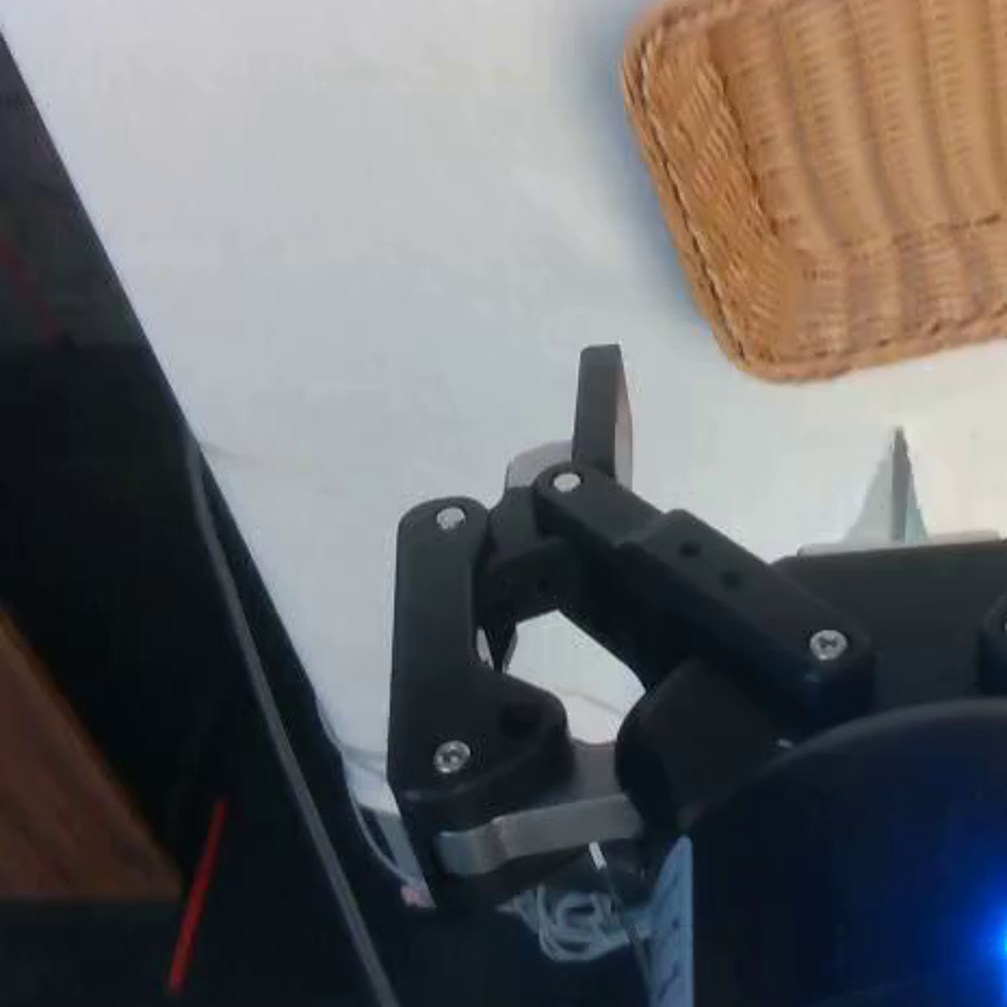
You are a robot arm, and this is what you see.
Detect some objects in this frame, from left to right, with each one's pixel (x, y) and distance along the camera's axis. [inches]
- red stick: [14, 265]; 56.6 in
- red stick: [195, 901]; 67.6 in

